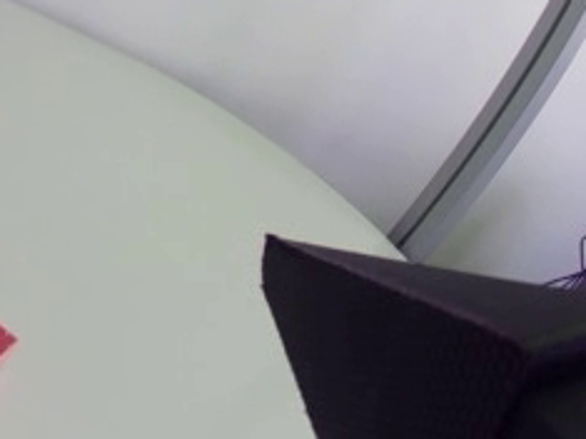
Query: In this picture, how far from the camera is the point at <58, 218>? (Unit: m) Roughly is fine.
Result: 0.39
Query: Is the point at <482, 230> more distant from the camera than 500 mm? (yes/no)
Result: yes
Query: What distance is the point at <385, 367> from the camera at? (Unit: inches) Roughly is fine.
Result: 3
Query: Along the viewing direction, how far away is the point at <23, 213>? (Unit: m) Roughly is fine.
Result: 0.37
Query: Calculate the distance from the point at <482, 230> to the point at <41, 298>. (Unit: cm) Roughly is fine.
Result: 104
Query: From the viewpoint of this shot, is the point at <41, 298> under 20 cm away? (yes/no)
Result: no
